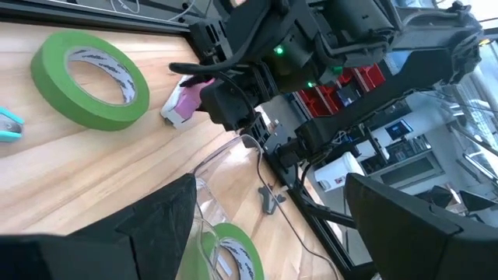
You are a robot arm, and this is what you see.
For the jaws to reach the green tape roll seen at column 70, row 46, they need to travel 21.0 cm to the left, 6.1 cm up and 19.7 cm forward.
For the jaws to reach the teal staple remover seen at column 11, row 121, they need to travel 21.0 cm to the left, 0.1 cm up and 10.4 cm forward.
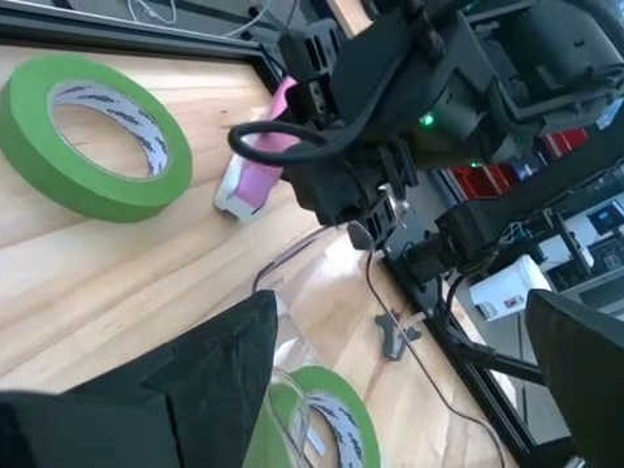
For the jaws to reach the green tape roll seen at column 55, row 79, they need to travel 21.6 cm to the left, 6.0 cm up and 19.3 cm forward.
